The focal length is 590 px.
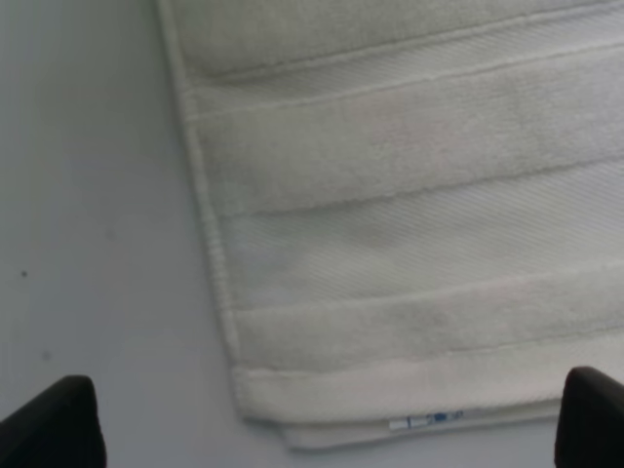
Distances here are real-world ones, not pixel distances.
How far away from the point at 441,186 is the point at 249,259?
0.196 feet

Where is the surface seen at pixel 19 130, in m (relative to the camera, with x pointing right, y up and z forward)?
(-0.085, 0.032, 0.173)

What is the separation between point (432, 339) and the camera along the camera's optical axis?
0.175 m

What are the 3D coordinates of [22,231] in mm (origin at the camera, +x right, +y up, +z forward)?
(-87, 2, 179)

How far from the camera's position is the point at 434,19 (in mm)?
159

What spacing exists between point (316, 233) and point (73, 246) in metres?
0.074

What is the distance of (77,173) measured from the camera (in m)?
0.175

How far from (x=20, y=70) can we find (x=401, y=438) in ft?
0.517

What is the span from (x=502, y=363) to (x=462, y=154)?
0.063m

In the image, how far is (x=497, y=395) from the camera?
17.6 cm

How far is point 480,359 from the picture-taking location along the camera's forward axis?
175mm

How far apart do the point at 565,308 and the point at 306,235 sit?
3.06 inches

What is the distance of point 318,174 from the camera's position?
6.59 inches

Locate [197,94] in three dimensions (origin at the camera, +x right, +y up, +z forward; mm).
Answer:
(-32, 41, 167)

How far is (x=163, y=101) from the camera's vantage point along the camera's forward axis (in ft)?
0.555

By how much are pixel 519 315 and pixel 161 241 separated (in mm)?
108

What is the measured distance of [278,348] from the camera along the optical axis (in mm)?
178

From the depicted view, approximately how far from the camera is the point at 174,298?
0.180 m
